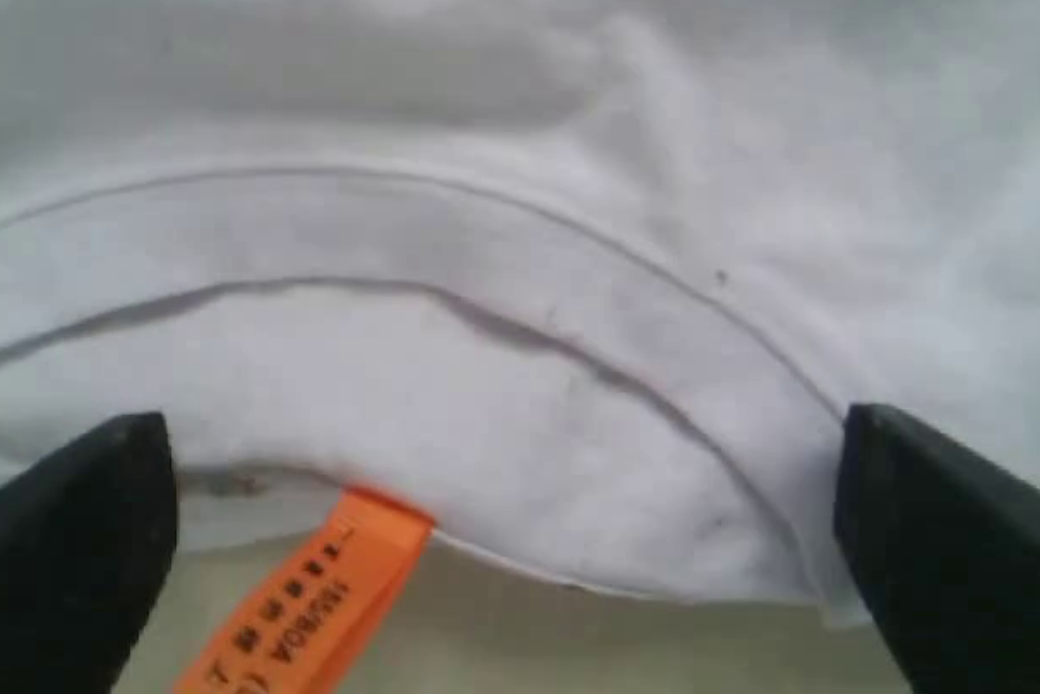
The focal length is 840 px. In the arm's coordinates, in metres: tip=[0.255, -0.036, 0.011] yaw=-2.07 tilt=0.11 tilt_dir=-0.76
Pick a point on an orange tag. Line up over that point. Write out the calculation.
Orange tag: pixel (298, 633)
Where the gripper would land: (507, 434)
Error right in the image: about -0.028 m
Error up in the image: about -0.014 m
Image right, in the arm's axes = (cos(yaw), sin(yaw)) = (cos(-2.07), sin(-2.07)) = (-0.479, -0.878)
Image up, in the arm's axes = (-sin(yaw), cos(yaw)) = (0.878, -0.479)
Move = error right * image right + error up * image up = -0.028 * (-0.479, -0.878) + (-0.014) * (0.878, -0.479) = (0.001, 0.031) m
Goal = tip + move = (0.255, -0.036) + (0.001, 0.031) = (0.256, -0.005) m
Distance to move = sqrt(0.001^2 + 0.031^2) = 0.031 m
Lined up before moving (within 0.02 m)? 0.031 >= 0.02, so no
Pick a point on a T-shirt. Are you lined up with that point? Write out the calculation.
T-shirt: pixel (523, 204)
Where the gripper would land: (507, 434)
Error right in the image: about 0.003 m
Error up in the image: about 0.034 m
Image right, in the arm's axes = (cos(yaw), sin(yaw)) = (cos(-2.07), sin(-2.07)) = (-0.479, -0.878)
Image up, in the arm's axes = (-sin(yaw), cos(yaw)) = (0.878, -0.479)
Move = error right * image right + error up * image up = 0.003 * (-0.479, -0.878) + 0.034 * (0.878, -0.479) = (0.028, -0.019) m
Goal = tip + move = (0.255, -0.036) + (0.028, -0.019) = (0.283, -0.055) m
Distance to move = sqrt(0.028^2 + (-0.019)^2) = 0.034 m
Lined up (within 0.02 m)? 0.034 >= 0.02, so no
